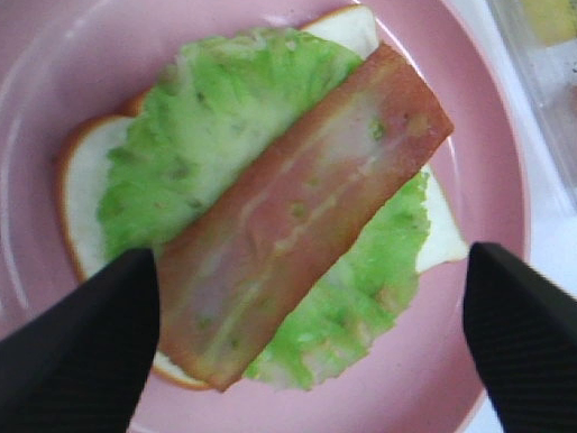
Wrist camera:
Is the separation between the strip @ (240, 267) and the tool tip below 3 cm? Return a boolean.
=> false
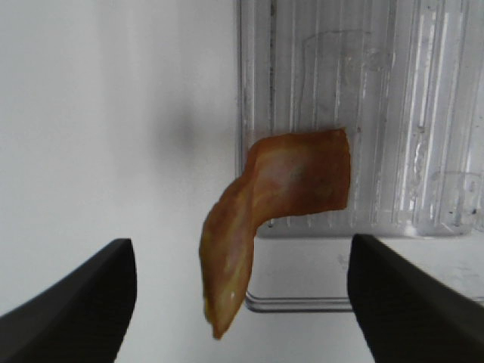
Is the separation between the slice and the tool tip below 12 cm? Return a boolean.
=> true
